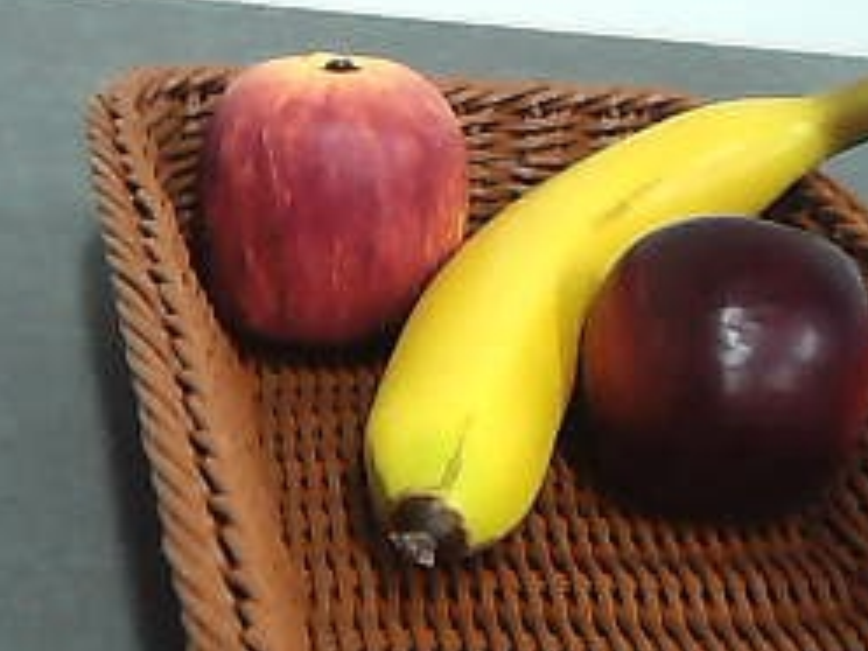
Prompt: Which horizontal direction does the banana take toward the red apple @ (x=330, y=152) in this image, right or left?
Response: Left.

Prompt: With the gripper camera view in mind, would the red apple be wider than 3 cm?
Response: Yes.

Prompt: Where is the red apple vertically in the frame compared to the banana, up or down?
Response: Up.

